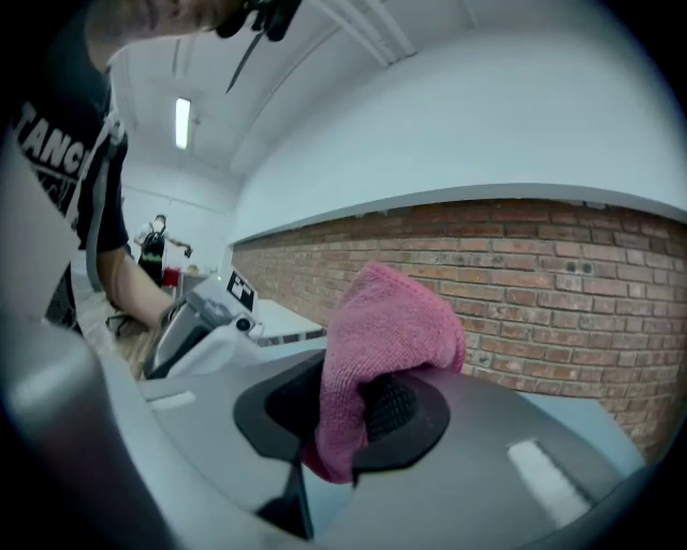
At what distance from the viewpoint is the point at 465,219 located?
1.758ft

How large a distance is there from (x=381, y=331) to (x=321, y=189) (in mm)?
1058

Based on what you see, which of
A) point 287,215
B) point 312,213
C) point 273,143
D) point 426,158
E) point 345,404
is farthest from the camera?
point 273,143

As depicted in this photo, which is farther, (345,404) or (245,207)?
(245,207)

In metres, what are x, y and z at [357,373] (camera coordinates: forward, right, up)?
(0.069, 0.005, -0.048)

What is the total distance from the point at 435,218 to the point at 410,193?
15.6 centimetres

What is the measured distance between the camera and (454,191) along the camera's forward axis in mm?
481

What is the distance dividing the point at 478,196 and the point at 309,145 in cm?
140.7

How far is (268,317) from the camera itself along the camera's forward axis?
0.966 m

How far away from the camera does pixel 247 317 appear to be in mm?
178

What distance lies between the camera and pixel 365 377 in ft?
0.224

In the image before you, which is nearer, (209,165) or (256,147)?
(256,147)

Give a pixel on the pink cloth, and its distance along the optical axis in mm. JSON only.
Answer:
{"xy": [381, 345], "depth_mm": 72}

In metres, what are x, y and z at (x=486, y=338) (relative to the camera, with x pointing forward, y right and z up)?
(0.432, 0.481, -0.233)

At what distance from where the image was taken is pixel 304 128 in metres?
1.425

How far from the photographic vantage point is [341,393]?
0.071m

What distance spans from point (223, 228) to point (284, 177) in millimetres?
2776

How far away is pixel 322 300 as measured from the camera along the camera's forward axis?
100.0cm
